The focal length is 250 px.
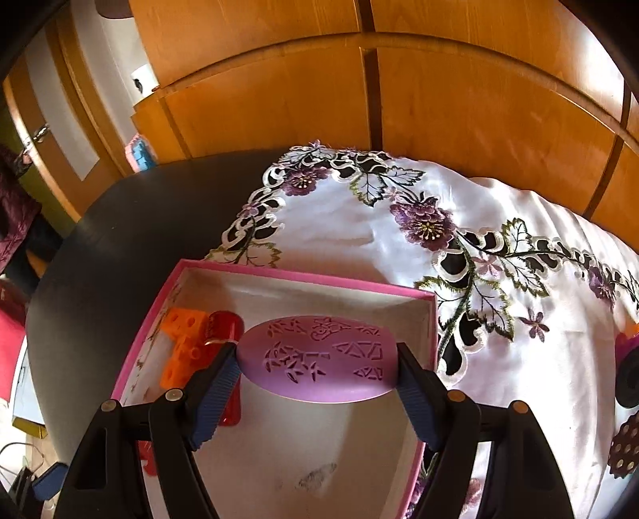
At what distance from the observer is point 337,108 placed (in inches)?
10.76

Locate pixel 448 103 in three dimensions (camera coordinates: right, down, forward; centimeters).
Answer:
(16.4, -21.4, 20.7)

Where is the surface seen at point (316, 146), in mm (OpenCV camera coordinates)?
(4, -196, 326)

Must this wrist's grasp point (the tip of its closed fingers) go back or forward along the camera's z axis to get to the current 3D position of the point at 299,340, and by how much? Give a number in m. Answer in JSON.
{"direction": "back", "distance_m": 0.029}

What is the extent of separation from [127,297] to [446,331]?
0.30 metres

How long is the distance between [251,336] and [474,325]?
0.14 metres

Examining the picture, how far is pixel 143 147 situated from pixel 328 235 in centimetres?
68.8

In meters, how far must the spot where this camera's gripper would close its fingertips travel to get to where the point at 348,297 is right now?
0.04

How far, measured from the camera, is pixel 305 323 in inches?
4.28

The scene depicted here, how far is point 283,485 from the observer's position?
10.1cm

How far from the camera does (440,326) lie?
14.4cm

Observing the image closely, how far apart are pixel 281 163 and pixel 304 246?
15.4 cm

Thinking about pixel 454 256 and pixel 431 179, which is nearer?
pixel 454 256

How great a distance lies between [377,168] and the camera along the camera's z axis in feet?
0.81

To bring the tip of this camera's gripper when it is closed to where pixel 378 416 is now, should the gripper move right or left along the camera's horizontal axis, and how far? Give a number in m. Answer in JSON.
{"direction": "right", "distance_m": 0.034}

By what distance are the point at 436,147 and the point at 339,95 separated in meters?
0.15

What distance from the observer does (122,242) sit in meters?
0.29

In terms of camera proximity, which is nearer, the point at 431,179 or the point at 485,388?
the point at 485,388

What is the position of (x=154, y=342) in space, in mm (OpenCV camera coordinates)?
(-122, 49, 156)

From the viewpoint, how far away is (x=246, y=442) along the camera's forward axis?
0.389ft

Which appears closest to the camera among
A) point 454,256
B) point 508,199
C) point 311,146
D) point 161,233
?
point 454,256

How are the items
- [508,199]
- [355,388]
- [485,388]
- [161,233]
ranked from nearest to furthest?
1. [355,388]
2. [485,388]
3. [508,199]
4. [161,233]

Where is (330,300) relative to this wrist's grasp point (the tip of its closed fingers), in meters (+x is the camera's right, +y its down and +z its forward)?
(0.009, -0.023, 0.022)

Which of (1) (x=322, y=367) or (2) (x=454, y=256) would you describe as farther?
(2) (x=454, y=256)

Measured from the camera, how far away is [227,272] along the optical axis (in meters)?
0.17

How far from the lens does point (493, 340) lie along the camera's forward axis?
12.8 cm

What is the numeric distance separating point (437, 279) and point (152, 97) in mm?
587
